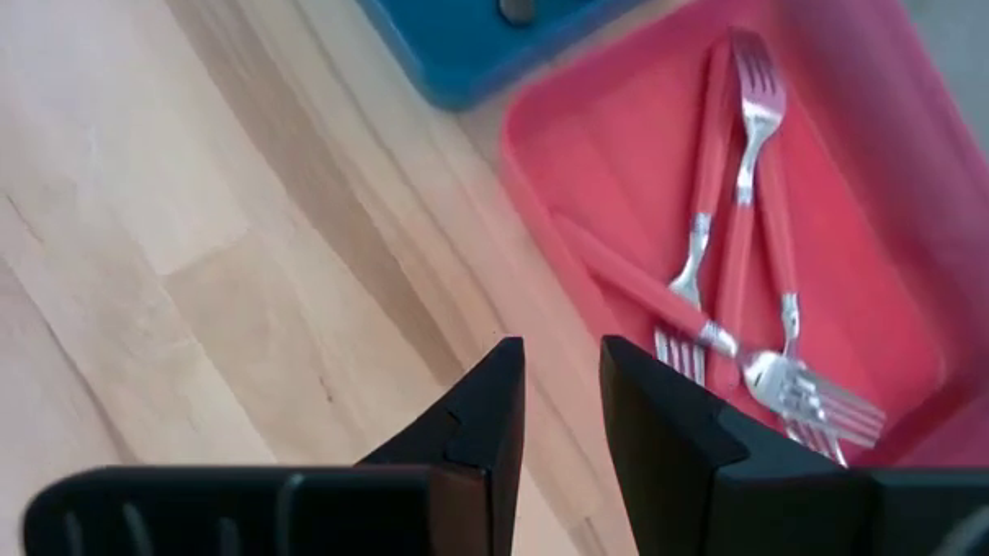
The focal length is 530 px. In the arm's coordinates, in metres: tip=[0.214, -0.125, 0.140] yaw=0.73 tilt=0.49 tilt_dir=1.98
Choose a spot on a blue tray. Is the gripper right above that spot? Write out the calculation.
Blue tray: pixel (473, 41)
Spot straight below the gripper: (491, 334)
Offset right in the image: about -0.009 m
Offset up in the image: about 0.145 m
Image right, in the arm's axes = (cos(yaw), sin(yaw)) = (cos(0.73), sin(0.73)) = (0.745, 0.667)
Image up, in the arm's axes = (-sin(yaw), cos(yaw)) = (-0.667, 0.745)
Move = offset right * image right + offset up * image up = -0.009 * (0.745, 0.667) + 0.145 * (-0.667, 0.745) = (-0.103, 0.102) m
Target = tip + move = (0.214, -0.125) + (-0.103, 0.102) = (0.111, -0.023) m
Distance to move = sqrt((-0.103)^2 + 0.102^2) = 0.145 m
Lined up (within 0.02 m)? 0.145 >= 0.02, so no
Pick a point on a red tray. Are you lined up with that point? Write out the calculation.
Red tray: pixel (914, 180)
Spot straight below the gripper: (491, 334)
Offset right in the image: about 0.212 m
Offset up in the image: about 0.076 m
Image right, in the arm's axes = (cos(yaw), sin(yaw)) = (cos(0.73), sin(0.73)) = (0.745, 0.667)
Image up, in the arm's axes = (-sin(yaw), cos(yaw)) = (-0.667, 0.745)
Move = offset right * image right + offset up * image up = 0.212 * (0.745, 0.667) + 0.076 * (-0.667, 0.745) = (0.107, 0.198) m
Target = tip + move = (0.214, -0.125) + (0.107, 0.198) = (0.321, 0.073) m
Distance to move = sqrt(0.107^2 + 0.198^2) = 0.225 m
Lined up (within 0.02 m)? 0.225 >= 0.02, so no
